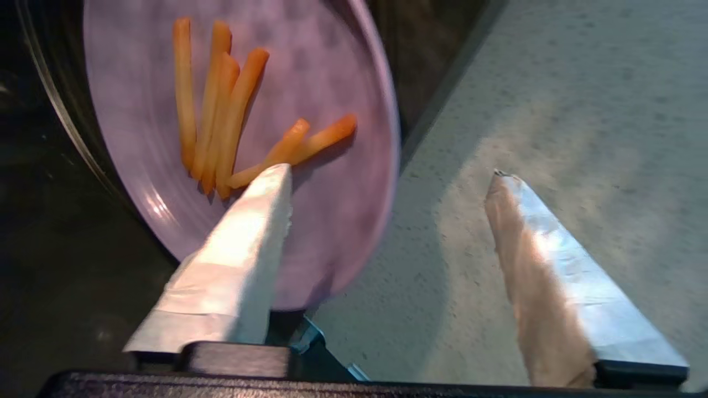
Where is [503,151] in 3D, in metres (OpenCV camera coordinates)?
(0.083, -0.028, 0.199)

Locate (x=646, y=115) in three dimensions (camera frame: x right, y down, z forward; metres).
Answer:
(0.136, -0.040, 0.164)

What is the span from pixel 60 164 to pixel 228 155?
0.667 feet

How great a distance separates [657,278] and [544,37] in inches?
5.35

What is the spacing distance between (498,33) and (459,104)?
40 millimetres

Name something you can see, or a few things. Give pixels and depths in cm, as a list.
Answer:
- pale speckled desk (552, 110): 18.1 cm

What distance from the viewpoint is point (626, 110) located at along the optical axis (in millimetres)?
167

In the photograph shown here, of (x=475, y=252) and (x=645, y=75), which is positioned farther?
(x=475, y=252)

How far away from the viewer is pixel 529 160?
19.3 cm

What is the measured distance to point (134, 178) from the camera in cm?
22.0

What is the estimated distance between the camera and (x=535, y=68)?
0.179 metres

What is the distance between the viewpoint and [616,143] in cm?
17.2

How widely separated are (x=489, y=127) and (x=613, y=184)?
0.221 ft

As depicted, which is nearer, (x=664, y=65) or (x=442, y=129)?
(x=664, y=65)

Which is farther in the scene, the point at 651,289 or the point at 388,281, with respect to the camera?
the point at 388,281

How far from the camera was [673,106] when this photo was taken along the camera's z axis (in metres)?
0.159

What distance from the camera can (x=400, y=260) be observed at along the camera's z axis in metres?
0.248

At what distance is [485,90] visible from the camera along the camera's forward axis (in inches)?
7.63
